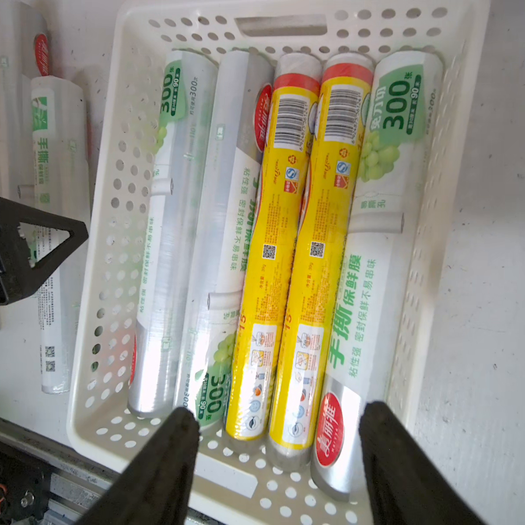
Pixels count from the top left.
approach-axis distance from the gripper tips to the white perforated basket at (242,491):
6.2 cm
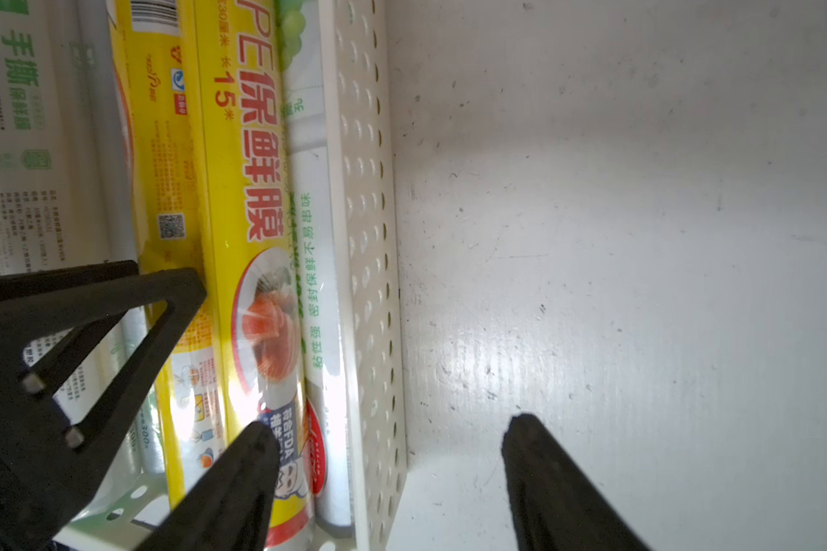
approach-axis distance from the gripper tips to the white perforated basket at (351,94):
8.8 cm
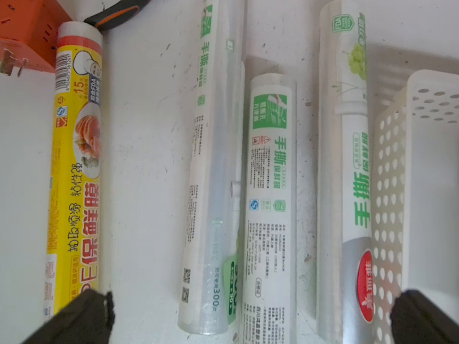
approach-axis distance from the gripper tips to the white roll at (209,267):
10.7 cm
